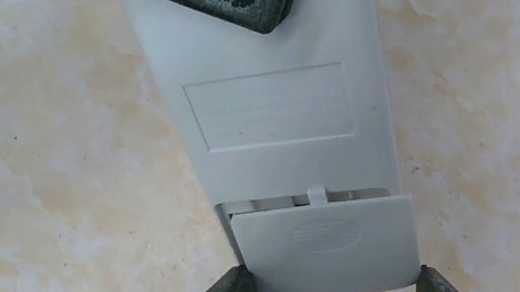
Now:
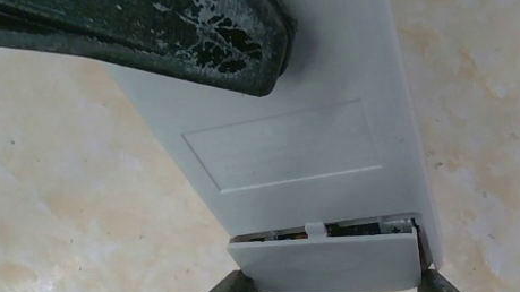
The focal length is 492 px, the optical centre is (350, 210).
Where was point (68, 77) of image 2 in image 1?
[78, 79]
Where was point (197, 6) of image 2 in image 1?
moved
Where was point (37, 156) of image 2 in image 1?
[38, 152]
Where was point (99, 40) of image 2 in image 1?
moved
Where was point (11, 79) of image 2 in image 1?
[23, 79]
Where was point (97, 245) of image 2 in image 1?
[86, 240]
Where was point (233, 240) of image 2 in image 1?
moved
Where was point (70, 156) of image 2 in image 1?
[71, 152]
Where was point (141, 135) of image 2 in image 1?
[141, 134]
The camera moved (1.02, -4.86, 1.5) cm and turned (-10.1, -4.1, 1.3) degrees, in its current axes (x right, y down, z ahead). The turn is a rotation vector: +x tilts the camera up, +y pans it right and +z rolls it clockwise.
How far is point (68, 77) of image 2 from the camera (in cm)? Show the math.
Match in image 1: (78, 79)
Lens distortion: small
Without the rotation = (78, 79) rotated by (10.1, 4.1, -1.3) degrees = (103, -6)
Parallax in y = -6 - 77 = -83 px
Pixels from centre = -6 - 210 = -216 px
Depth = (focal length * move down - pixels from centre * move ahead) / parallax = (492 * (-4.86) - (-216) * 1.5) / (-83) = (-2391.12 - (-324)) / (-83) = -2067.12 / (-83) = 24.9 cm
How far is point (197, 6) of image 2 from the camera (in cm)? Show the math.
Match in image 1: it moved, so can't triangulate
Depth ~ 6.7 cm
